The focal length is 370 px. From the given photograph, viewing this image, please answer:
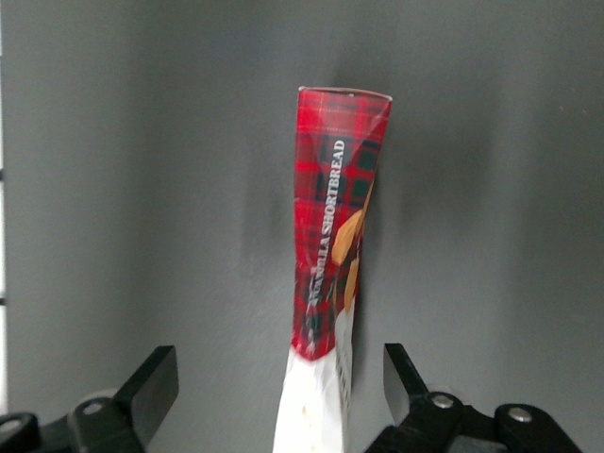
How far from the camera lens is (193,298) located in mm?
290

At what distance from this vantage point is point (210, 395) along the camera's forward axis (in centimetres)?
30.0

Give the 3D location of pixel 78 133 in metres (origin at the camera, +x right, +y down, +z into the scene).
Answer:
(-0.173, -0.075, 0.279)

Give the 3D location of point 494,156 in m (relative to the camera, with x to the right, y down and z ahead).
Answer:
(0.133, -0.053, 0.254)

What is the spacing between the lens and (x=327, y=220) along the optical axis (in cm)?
16.8

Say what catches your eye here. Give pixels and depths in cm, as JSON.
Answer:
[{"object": "red cookie box", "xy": [330, 256], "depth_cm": 17.2}]

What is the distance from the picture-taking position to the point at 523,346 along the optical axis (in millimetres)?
270

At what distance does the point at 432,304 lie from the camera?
273 millimetres

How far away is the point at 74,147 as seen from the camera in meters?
0.281

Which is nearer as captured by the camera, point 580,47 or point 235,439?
point 580,47

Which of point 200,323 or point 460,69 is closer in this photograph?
point 460,69

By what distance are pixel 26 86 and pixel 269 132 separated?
7.49 inches

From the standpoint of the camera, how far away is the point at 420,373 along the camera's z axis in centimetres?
28.0

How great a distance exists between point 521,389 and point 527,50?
24.2cm

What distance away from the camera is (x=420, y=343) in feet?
0.910

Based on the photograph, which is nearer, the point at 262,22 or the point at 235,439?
the point at 262,22

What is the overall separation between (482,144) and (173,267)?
247 millimetres

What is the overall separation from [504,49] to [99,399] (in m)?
0.294
